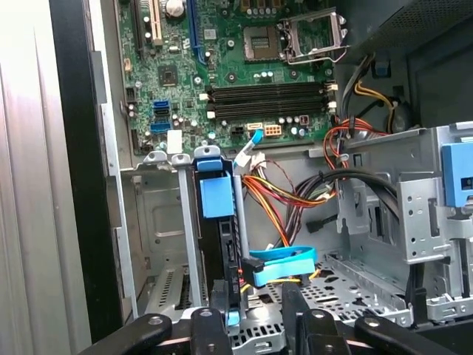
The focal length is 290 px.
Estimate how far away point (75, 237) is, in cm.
33.7
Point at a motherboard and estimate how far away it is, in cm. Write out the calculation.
Location: (209, 78)
Endpoints: (124, 77), (333, 73)
Apparent size = √((333 - 124)² + (77 - 73)²) = 209 px
Real size ≈ 24.2 cm
Depth = focal length × real size / apparent size = 290 × 24.2 / 209 = 33.6 cm
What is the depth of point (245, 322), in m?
0.231
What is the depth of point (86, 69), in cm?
17.0
